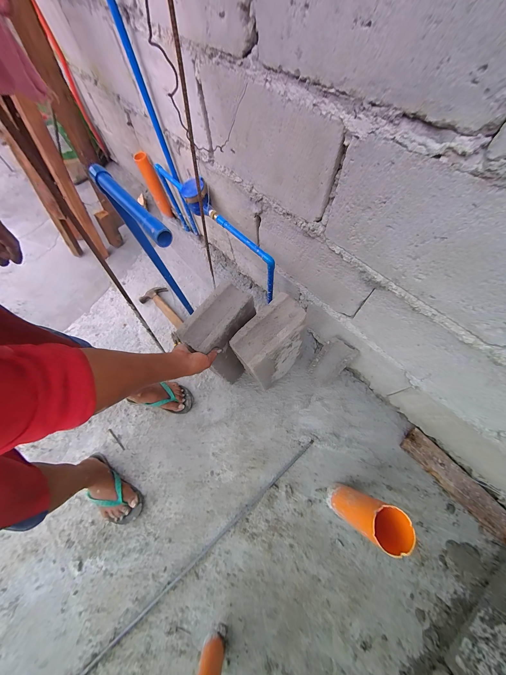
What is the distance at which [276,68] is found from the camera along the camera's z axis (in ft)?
1.22

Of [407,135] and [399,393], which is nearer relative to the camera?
[407,135]

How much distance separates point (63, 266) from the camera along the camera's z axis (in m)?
1.24

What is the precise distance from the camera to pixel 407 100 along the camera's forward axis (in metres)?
0.28

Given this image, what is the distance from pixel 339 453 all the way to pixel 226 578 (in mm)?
508

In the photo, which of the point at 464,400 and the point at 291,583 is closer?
the point at 464,400

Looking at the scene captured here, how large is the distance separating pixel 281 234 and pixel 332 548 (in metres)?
0.95

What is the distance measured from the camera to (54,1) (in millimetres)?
807

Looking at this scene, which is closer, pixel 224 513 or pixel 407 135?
pixel 407 135

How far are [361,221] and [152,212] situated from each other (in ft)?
4.16

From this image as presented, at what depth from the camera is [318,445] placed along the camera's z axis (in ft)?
2.64

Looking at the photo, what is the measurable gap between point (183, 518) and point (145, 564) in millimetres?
154

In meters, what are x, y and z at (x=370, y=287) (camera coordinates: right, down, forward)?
(0.266, -0.112, 0.511)

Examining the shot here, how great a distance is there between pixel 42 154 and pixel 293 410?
1.33 m

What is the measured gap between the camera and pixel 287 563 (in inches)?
26.81

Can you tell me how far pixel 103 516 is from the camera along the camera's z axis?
731 mm

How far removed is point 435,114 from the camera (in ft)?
0.88

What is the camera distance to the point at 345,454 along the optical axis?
2.586 ft

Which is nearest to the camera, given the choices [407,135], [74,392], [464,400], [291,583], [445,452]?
[74,392]

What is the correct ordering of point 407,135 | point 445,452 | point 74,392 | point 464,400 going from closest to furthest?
point 74,392 < point 407,135 < point 464,400 < point 445,452

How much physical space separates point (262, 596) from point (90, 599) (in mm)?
499

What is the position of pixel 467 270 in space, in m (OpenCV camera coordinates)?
(0.329, -0.103, 0.347)

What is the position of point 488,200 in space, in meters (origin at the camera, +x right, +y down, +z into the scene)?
(0.290, -0.168, 0.279)
